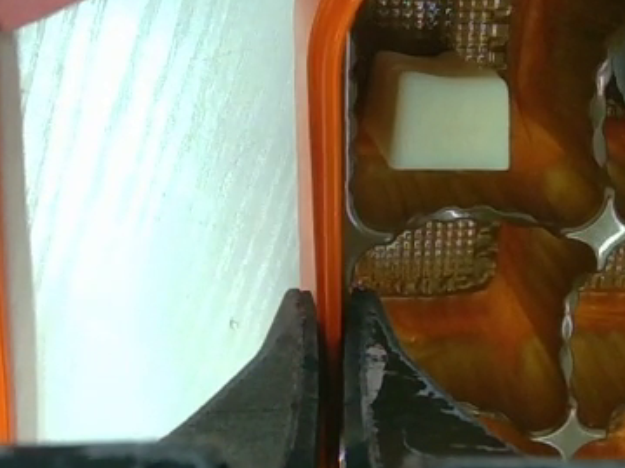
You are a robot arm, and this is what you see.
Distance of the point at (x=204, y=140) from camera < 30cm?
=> Yes
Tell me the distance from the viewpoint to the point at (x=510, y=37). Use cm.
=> 14.8cm
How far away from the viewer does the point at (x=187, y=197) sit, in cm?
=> 18.6cm
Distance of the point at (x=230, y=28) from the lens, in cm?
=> 17.4cm
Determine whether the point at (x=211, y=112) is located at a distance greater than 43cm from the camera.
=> No
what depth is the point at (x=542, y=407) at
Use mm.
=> 163mm
